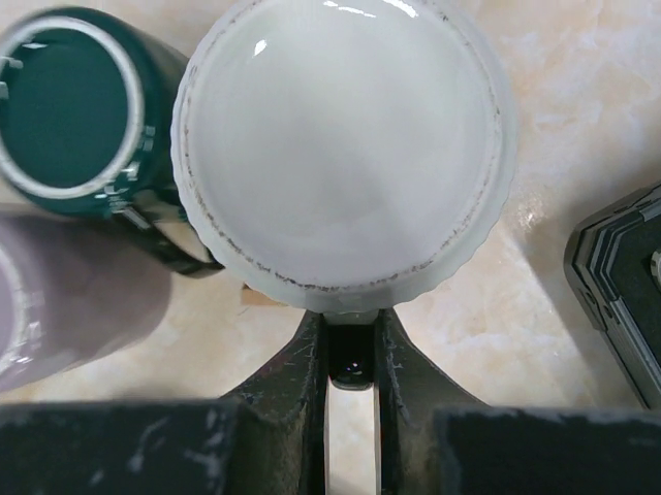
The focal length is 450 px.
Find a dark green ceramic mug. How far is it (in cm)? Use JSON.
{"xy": [77, 83], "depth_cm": 17.0}
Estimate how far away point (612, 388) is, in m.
0.23
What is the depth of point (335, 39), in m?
0.10
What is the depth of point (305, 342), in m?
0.10
